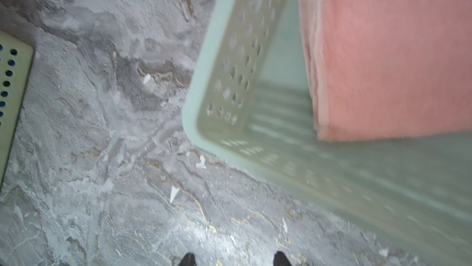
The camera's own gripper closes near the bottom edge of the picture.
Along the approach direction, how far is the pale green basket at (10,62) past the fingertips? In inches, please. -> 9.9
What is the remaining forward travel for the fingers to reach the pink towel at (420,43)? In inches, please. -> 3.7
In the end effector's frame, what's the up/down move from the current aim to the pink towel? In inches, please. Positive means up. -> 3.4
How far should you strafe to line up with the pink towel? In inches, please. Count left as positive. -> -5.2
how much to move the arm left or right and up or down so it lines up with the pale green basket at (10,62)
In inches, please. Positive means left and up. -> (12.5, 2.4)
